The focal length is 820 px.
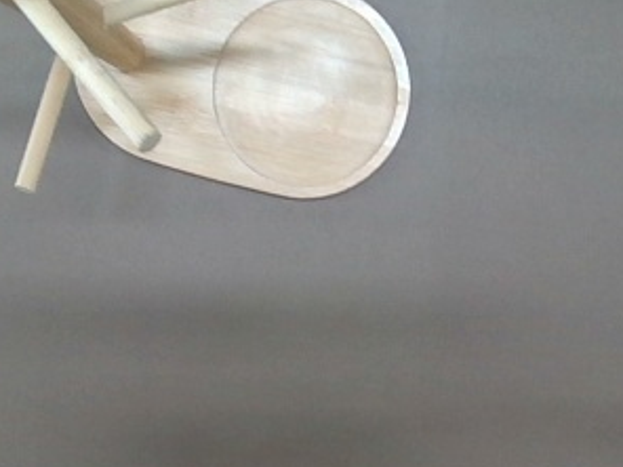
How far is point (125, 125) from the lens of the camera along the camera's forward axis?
282mm

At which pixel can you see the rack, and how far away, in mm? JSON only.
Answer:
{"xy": [278, 87], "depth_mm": 542}

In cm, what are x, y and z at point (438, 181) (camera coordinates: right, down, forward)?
(8.5, -3.3, 55.9)

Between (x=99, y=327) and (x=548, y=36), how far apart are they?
35.7 centimetres

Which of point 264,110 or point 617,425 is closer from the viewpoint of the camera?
point 264,110

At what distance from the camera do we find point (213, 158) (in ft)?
1.787

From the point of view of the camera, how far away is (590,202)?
564 mm

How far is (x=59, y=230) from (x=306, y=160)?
0.564ft

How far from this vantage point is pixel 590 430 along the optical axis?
57.7 cm

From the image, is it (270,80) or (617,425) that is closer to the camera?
(270,80)

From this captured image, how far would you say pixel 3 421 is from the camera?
22.09 inches

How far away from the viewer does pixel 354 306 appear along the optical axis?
56.3 centimetres

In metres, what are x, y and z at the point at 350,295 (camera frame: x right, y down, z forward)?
(0.027, 0.044, 0.563)

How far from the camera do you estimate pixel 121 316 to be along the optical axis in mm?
558

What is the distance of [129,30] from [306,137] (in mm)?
128

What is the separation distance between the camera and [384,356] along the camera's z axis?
567 millimetres

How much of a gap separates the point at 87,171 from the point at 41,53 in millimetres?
79
